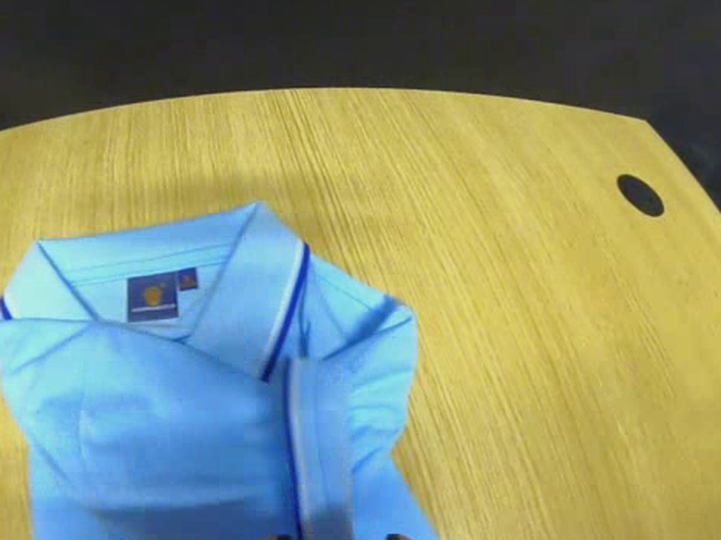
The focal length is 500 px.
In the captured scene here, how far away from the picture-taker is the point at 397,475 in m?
0.22

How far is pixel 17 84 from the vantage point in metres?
0.28

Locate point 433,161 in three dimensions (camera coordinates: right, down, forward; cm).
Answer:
(5.6, -9.9, 37.9)

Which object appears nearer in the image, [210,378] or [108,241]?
[210,378]

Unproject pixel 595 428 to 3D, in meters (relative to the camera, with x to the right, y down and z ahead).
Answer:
(0.145, 0.103, 0.262)

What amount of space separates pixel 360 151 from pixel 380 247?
0.10m

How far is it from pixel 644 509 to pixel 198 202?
0.36m

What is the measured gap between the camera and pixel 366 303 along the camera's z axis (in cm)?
27.9

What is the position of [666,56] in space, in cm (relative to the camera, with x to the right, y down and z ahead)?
(32.7, -28.6, 41.8)

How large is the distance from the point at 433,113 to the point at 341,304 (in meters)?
0.24

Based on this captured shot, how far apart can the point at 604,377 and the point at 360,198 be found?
212 mm

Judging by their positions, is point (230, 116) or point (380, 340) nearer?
point (380, 340)

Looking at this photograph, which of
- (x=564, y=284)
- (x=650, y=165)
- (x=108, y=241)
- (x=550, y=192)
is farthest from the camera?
(x=650, y=165)

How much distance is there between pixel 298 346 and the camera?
0.26 m

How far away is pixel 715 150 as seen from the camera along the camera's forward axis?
53.5 cm

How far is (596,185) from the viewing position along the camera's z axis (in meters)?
0.41

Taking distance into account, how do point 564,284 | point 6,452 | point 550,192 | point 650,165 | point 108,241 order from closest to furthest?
point 6,452 → point 108,241 → point 564,284 → point 550,192 → point 650,165

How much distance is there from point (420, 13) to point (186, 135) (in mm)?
212

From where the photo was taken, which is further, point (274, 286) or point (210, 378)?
point (274, 286)

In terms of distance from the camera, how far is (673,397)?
0.942 ft

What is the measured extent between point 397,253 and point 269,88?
0.682 ft

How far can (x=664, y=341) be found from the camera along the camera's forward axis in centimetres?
31.6

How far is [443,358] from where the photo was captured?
273 millimetres
